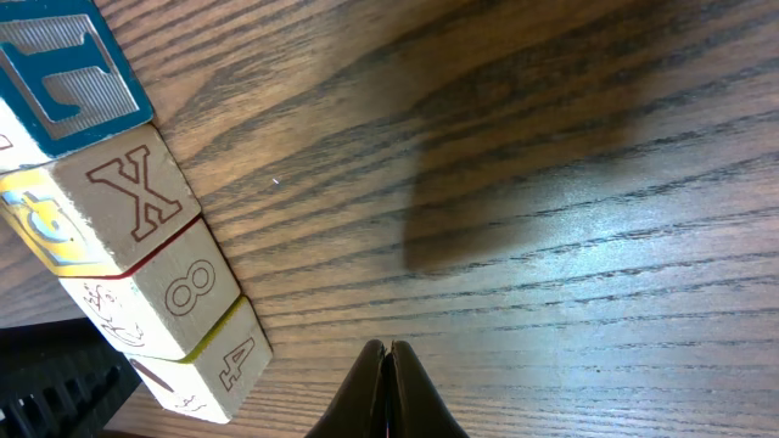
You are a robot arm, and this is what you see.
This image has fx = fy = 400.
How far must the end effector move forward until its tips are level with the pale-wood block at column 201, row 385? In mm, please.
16 mm ahead.

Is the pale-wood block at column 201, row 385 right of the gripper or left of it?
Left, as far as I can tell.

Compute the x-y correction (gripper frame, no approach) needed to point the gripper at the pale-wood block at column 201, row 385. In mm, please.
The gripper should go 56 mm to the left and 26 mm down.

